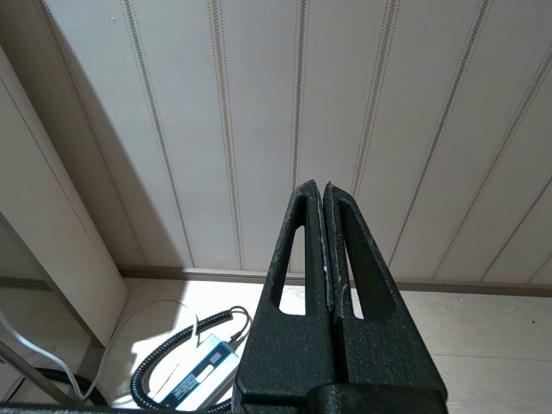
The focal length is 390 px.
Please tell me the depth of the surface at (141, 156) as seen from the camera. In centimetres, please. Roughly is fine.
Approximately 59 centimetres
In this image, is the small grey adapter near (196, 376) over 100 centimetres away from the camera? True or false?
False
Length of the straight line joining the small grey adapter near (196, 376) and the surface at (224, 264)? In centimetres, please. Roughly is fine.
Approximately 22 centimetres
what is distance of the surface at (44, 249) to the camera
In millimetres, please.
Approximately 527 millimetres
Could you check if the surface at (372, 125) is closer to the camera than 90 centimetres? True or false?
True
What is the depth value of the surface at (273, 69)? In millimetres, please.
Approximately 456 millimetres
